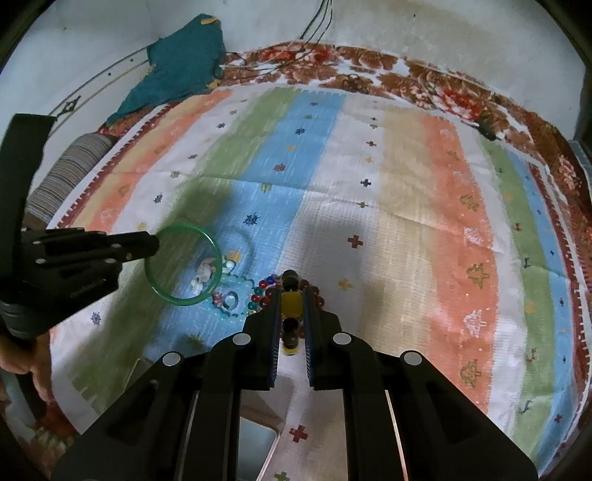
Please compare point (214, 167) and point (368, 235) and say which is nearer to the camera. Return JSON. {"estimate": "point (368, 235)"}
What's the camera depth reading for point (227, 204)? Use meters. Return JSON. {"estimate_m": 0.329}
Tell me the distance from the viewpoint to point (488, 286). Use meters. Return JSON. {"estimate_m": 0.229}
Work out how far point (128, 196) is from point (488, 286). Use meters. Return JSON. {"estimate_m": 0.640}
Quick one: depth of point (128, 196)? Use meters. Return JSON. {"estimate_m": 0.360}
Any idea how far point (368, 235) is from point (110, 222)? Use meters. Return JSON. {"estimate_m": 0.452}
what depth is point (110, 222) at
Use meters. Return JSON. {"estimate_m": 0.329}
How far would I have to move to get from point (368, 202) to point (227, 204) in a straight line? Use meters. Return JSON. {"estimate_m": 0.206}
